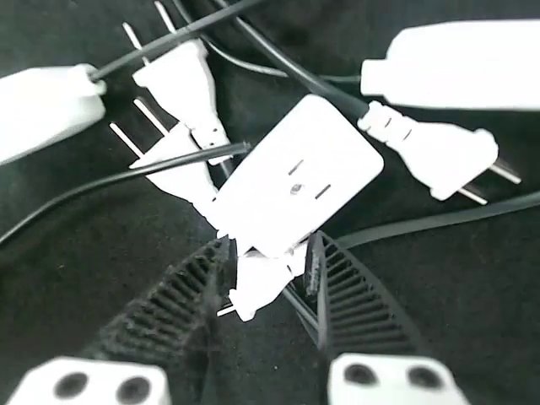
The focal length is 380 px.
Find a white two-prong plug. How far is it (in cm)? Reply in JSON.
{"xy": [253, 290], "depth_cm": 13.0}
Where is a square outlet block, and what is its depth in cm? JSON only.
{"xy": [296, 181], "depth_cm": 11.3}
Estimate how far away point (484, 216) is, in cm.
12.9
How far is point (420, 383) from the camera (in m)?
0.073
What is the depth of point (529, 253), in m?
0.132
